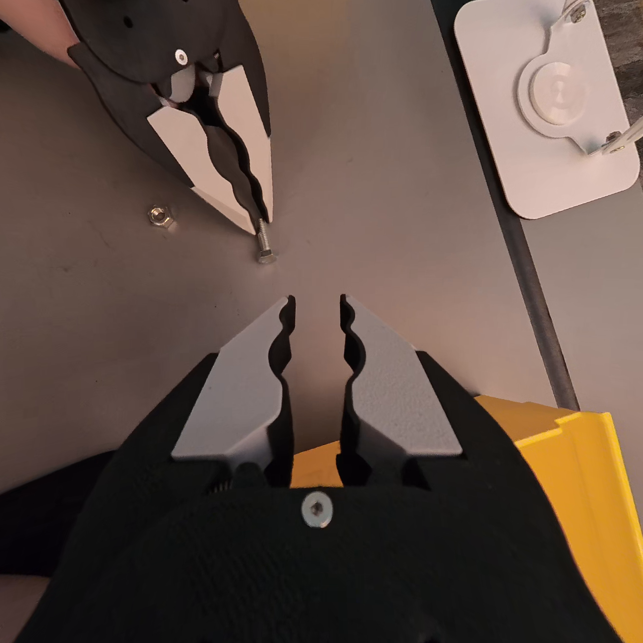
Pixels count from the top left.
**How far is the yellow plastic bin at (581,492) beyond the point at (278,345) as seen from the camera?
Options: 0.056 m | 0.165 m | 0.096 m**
0.096 m

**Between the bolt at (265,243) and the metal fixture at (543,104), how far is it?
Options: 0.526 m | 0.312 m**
0.312 m

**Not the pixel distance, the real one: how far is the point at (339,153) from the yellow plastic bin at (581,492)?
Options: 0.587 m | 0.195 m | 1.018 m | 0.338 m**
0.338 m

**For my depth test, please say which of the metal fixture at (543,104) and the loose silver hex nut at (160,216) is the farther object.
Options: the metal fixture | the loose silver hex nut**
the metal fixture

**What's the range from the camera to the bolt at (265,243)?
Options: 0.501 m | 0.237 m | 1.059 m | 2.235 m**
0.237 m

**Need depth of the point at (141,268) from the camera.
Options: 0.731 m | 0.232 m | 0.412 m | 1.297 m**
0.232 m

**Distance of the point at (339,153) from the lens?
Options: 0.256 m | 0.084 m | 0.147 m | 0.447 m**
0.256 m

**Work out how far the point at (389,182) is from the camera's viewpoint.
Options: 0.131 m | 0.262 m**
0.262 m

